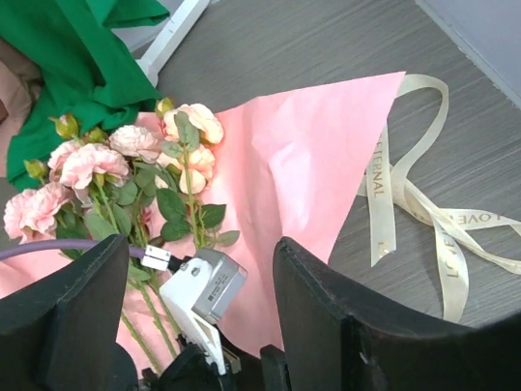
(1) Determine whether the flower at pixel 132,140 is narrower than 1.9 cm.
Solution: No.
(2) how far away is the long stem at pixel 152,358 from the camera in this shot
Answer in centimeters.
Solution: I'd estimate 45.6 cm.
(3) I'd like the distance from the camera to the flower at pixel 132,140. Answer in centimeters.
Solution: Approximately 50.5 cm.
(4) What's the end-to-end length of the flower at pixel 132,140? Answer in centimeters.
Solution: I'd guess 6.0 cm.
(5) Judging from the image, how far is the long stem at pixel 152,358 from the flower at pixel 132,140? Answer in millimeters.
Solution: It comes to 251 mm.
